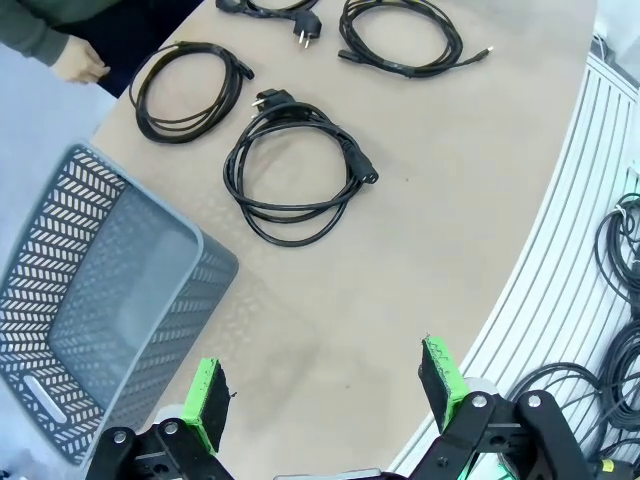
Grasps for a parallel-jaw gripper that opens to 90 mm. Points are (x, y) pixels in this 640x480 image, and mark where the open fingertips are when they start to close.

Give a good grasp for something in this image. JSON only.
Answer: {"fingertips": [[132, 127], [155, 108]]}

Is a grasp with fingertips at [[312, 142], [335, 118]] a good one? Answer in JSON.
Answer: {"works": true}

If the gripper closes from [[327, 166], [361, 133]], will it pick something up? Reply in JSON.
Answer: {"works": true}

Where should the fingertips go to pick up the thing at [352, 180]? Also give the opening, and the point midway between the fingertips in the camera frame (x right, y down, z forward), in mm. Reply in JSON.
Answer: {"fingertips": [[302, 143], [332, 116]], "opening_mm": 51, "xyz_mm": [5, -142, 421]}

